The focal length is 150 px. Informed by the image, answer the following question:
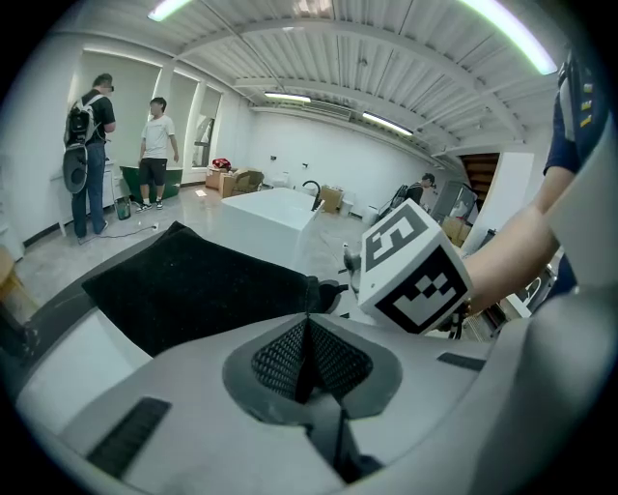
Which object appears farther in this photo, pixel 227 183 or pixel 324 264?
pixel 227 183

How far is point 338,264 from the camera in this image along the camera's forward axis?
193.3cm

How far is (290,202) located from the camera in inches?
63.65

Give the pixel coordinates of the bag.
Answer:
[192, 285]

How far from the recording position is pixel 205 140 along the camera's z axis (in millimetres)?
3145

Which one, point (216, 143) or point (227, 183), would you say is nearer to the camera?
point (227, 183)

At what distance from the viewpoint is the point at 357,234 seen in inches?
127.95

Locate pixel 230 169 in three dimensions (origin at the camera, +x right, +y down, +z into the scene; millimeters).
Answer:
(-2018, -1966, 3323)

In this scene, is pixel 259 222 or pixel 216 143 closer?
pixel 259 222

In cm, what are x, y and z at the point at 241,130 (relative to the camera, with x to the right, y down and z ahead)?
(-214.0, -375.3, 381.2)

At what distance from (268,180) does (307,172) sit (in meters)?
1.426

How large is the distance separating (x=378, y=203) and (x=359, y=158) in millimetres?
1621

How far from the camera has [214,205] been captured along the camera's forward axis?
2451 mm

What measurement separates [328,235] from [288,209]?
1.449 meters

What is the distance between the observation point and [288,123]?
3.981 metres

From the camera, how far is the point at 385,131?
360.0cm

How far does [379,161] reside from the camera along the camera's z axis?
13.228ft

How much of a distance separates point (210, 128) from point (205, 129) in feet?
0.605
